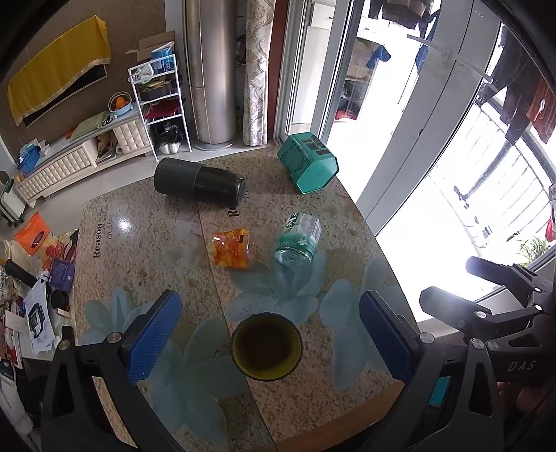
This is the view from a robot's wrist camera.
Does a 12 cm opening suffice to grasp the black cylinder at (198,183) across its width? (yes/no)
Yes.
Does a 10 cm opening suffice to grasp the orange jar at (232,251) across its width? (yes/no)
Yes.
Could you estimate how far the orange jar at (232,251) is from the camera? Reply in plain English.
Its depth is about 31.1 cm.
